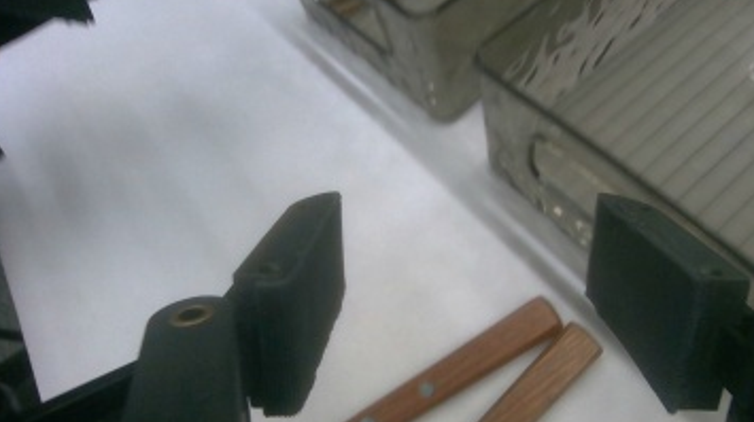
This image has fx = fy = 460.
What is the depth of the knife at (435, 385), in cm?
17.9
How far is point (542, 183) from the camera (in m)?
0.20
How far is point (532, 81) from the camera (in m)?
0.22
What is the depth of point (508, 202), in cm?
22.8
